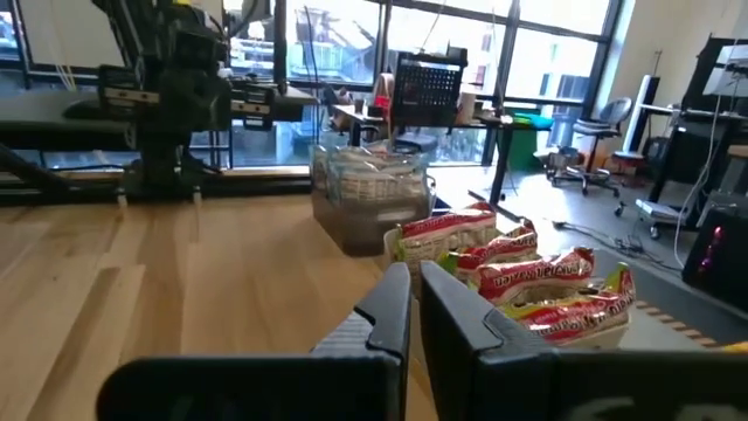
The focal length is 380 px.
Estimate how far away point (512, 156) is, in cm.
467.7
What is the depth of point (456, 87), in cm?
242.1
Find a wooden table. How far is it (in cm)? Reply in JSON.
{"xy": [153, 281], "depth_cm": 41.2}
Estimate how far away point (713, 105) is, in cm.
280.7
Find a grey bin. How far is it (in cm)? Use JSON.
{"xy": [374, 228], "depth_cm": 49.4}
